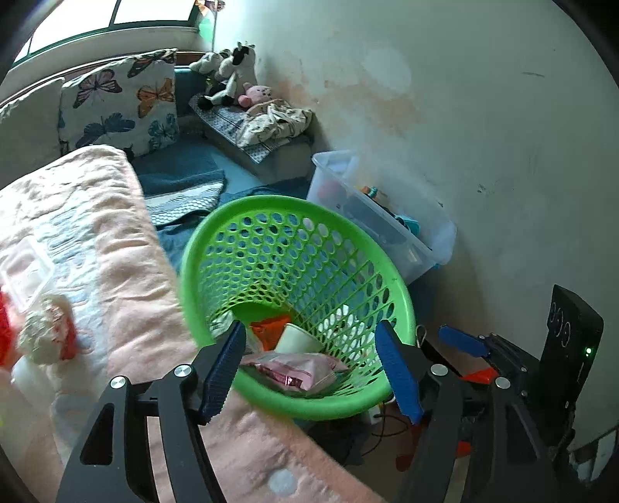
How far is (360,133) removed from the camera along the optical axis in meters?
0.77

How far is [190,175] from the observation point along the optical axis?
2.507 ft

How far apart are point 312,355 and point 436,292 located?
74.0 centimetres

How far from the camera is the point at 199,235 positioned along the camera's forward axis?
0.21 meters

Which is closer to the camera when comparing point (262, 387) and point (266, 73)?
point (262, 387)

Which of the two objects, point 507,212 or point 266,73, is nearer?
point 507,212

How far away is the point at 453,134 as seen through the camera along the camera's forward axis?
0.57 metres

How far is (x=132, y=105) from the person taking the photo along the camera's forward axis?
0.60m

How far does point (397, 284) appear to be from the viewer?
0.996ft

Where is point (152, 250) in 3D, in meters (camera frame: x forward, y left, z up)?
(0.203, 0.157, 0.013)

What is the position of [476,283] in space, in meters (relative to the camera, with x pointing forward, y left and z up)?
(0.708, -0.610, -0.075)

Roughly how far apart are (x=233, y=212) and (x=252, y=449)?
0.23m

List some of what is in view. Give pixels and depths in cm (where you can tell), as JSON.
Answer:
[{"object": "pink packet", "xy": [294, 369], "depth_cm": 25.2}, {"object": "green basket", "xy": [201, 271]}, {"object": "wall", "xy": [484, 134], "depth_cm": 50.0}, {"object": "pink blanket", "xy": [115, 247], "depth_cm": 18.1}]

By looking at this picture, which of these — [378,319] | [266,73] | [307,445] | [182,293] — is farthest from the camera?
[266,73]

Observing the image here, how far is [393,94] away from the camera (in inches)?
24.49

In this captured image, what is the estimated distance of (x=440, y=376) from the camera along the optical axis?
0.07 m

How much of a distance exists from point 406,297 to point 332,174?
1.230 ft

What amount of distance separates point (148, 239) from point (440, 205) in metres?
0.81
